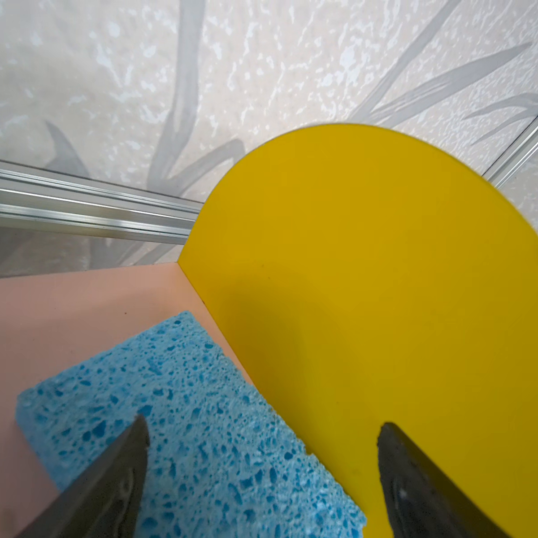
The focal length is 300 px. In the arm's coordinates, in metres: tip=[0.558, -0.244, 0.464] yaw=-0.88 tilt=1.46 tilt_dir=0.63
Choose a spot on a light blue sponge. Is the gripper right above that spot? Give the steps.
Light blue sponge: pixel (235, 480)
Going straight down, the gripper lands at: (219, 483)
Error right in the picture: about 0.005 m
Error up in the picture: about 0.002 m
Picture right, in the arm's axes = (cos(yaw), sin(yaw)) = (cos(-0.88), sin(-0.88)) = (0.637, -0.771)
Picture up, in the arm's axes = (-sin(yaw), cos(yaw)) = (0.771, 0.637)
Move = error right * picture right + error up * picture up = 0.005 * (0.637, -0.771) + 0.002 * (0.771, 0.637) = (0.005, -0.003) m
New position = tip + move = (0.558, -0.244) + (0.005, -0.003) = (0.563, -0.247) m
Distance to move = sqrt(0.005^2 + (-0.003)^2) = 0.006 m
Lined up (within 0.02 m)? 0.006 < 0.02, so yes
